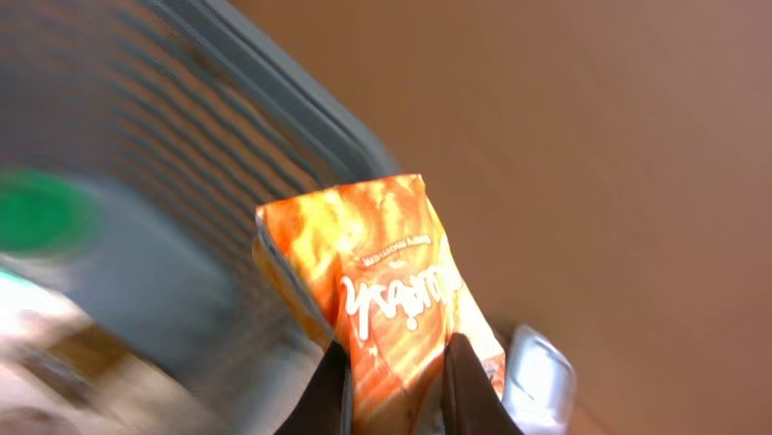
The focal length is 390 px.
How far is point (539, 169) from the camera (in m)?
0.511
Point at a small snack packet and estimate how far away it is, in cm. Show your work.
Location: (352, 251)
Edge pixels: (310, 335), (455, 266)
Size in the image = √((455 - 310)² + (335 - 266)²) = 161 px
Physical size ≈ 3.9 cm
Depth = focal length × physical size / size in the image = 390 × 3.9 / 161 = 9.4 cm
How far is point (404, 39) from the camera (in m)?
0.494
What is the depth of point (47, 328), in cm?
32.3
